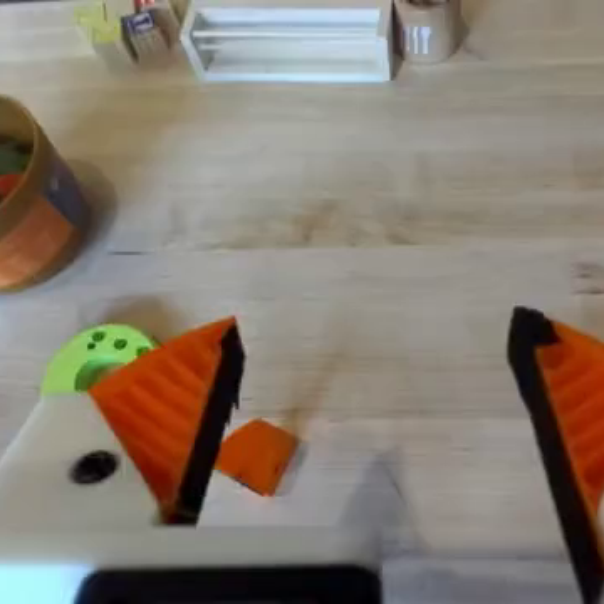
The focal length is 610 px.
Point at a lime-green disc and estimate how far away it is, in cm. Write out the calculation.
Location: (101, 351)
Edge pixels: (40, 388), (135, 328)
Apparent span = sqrt((135 - 40)^2 + (388 - 328)^2) = 112 px
True span: about 7.7 cm
Depth = focal length * true span / apparent span = 610 * 7.7 / 112 = 41.9 cm
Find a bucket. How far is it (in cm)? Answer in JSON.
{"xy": [19, 244], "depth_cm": 44.7}
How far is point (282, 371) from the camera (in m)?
0.445
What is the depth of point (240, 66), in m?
0.571
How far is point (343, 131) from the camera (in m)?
0.531
